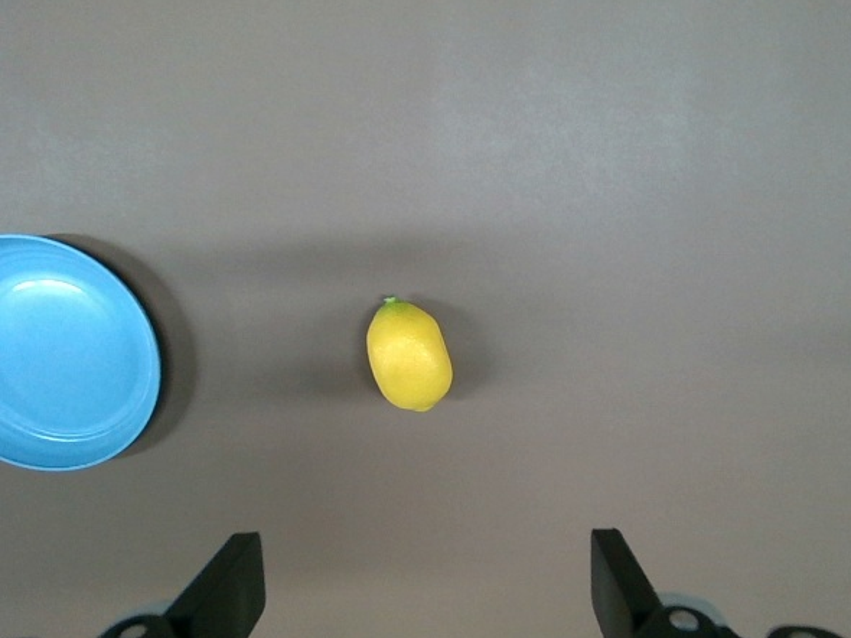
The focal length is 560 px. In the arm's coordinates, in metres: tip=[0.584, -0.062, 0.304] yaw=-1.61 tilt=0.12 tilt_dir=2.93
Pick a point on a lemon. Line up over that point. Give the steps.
Lemon: pixel (407, 355)
Spot straight below the gripper: (455, 321)
Offset right in the image ≈ -0.034 m
Offset up in the image ≈ -0.015 m
Image right, in the arm's axes = (cos(yaw), sin(yaw)) = (cos(-1.61), sin(-1.61)) = (-0.039, -0.999)
Image up, in the arm's axes = (-sin(yaw), cos(yaw)) = (0.999, -0.039)
Move = offset right × image right + offset up × image up = -0.034 × (-0.039, -0.999) + (-0.015) × (0.999, -0.039) = (-0.014, 0.035) m
Goal = tip + move = (0.584, -0.062) + (-0.014, 0.035) = (0.570, -0.027) m
Length of the move = √((-0.014)² + 0.035²) = 0.038 m
Lined up before moving (within 0.02 m)? 0.038 ≥ 0.02, so no
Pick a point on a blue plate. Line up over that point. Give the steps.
Blue plate: pixel (65, 354)
Spot straight below the gripper: (455, 321)
Offset right in the image ≈ -0.326 m
Offset up in the image ≈ -0.025 m
Image right, in the arm's axes = (cos(yaw), sin(yaw)) = (cos(-1.61), sin(-1.61)) = (-0.039, -0.999)
Image up, in the arm's axes = (-sin(yaw), cos(yaw)) = (0.999, -0.039)
Move = offset right × image right + offset up × image up = -0.326 × (-0.039, -0.999) + (-0.025) × (0.999, -0.039) = (-0.012, 0.327) m
Goal = tip + move = (0.584, -0.062) + (-0.012, 0.327) = (0.572, 0.265) m
Length of the move = √((-0.012)² + 0.327²) = 0.327 m
Lined up before moving (within 0.02 m)? 0.327 ≥ 0.02, so no
